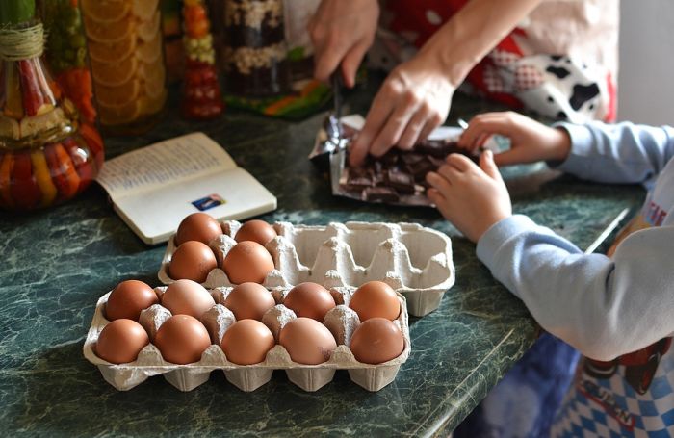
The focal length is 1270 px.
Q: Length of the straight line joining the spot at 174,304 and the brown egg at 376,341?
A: 0.17 m
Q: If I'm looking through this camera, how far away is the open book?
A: 1.27 m
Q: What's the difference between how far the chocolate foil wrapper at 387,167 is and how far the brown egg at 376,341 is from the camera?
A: 0.29 m
